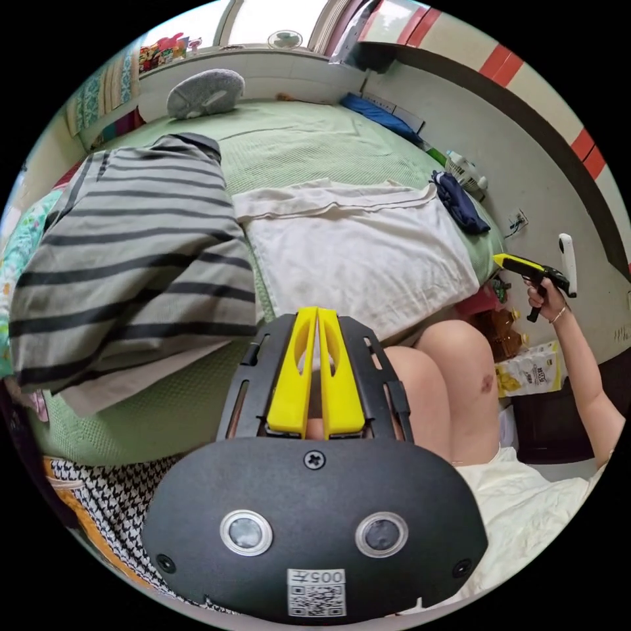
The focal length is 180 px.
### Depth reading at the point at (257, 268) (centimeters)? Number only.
29.3

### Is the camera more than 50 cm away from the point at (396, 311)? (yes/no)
no

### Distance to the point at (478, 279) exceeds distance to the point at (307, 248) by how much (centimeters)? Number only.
19.7

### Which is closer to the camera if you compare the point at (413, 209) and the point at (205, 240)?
point at (205, 240)

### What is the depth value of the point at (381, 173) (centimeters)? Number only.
47.0

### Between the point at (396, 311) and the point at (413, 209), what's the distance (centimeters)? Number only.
33.7

